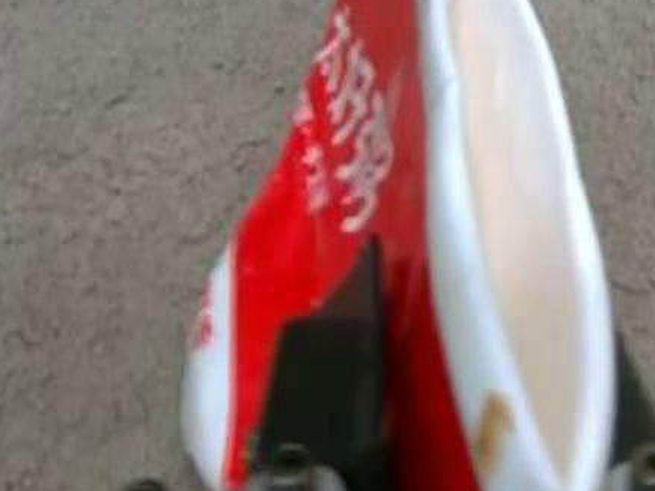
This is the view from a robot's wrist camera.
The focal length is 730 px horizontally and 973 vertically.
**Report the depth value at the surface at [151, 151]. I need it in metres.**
Looks like 0.223m.

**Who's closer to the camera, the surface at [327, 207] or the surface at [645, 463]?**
That would be the surface at [645, 463].

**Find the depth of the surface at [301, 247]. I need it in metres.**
It's roughly 0.143m from the lens.

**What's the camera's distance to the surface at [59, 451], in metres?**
About 0.174m from the camera.

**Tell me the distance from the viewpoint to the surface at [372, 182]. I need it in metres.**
Somewhere near 0.128m.

